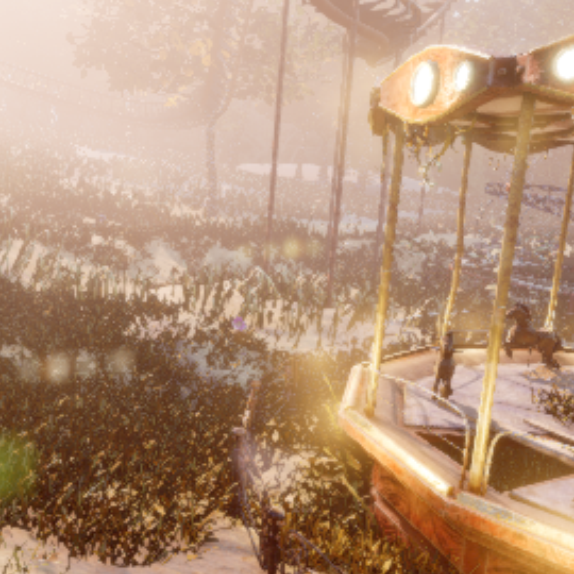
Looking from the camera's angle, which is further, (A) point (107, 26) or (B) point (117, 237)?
(A) point (107, 26)

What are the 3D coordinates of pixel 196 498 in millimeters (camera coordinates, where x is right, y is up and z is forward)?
(-1158, -2619, 8268)

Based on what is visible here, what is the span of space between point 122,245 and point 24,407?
57.9 ft

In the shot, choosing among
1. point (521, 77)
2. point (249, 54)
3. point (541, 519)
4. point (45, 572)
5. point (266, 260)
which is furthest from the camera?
point (249, 54)

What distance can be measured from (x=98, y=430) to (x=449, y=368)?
15.7ft

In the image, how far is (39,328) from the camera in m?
13.5

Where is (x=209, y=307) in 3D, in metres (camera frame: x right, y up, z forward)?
(-2.16, -0.55, 17.93)

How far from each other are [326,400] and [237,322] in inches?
97.2

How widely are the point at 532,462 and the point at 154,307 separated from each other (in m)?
7.71

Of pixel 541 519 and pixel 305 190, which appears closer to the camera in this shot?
pixel 541 519

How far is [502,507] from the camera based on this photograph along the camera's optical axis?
5.82 m

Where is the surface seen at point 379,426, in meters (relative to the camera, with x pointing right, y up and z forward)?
(0.95, -1.53, 7.64)

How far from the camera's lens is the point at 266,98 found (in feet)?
143

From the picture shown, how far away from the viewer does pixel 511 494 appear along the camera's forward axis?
640 cm

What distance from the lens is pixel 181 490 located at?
800 centimetres

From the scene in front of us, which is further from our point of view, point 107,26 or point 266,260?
point 107,26

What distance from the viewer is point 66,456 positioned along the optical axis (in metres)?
7.34

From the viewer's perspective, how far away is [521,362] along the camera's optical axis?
11.5 metres

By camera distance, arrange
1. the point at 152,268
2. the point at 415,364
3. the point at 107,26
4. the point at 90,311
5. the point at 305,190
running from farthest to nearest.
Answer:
the point at 305,190
the point at 107,26
the point at 152,268
the point at 90,311
the point at 415,364

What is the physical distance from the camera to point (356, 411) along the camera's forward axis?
7.81 m

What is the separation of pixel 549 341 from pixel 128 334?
292 inches

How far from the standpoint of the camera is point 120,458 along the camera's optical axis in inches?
313

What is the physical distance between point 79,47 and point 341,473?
3909cm
